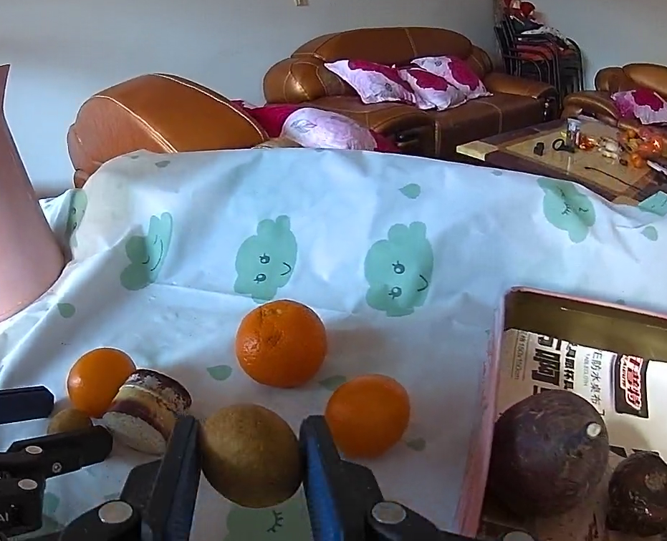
the small brown fruit near [70, 421] observed depth = 17 centimeters.
farther object (point [559, 240] | point [600, 498]) = Point [559, 240].
farther one between point [577, 304] and point [85, 105] = Point [85, 105].
depth reading for point [448, 51] = 302 centimeters.
point [460, 346] distance from viewpoint = 24 centimeters.
sensor-to-point [223, 89] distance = 240 centimeters.
